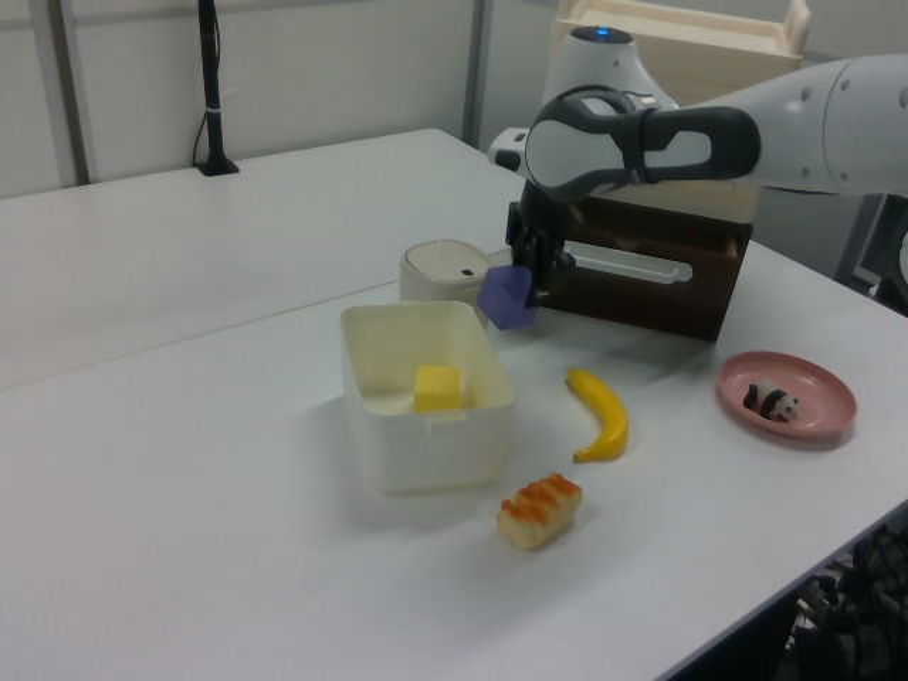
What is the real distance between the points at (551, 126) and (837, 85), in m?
0.27
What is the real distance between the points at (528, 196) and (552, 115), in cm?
19.7
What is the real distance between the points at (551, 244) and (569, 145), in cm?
23.7
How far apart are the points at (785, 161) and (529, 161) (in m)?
0.26
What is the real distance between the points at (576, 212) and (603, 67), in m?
0.19
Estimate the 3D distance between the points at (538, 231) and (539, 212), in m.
0.05
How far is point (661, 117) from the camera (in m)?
0.77
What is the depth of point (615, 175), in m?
0.81
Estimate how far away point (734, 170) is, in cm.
73.3
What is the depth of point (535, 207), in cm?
103.6
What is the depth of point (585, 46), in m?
0.90
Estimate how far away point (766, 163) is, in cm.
72.2
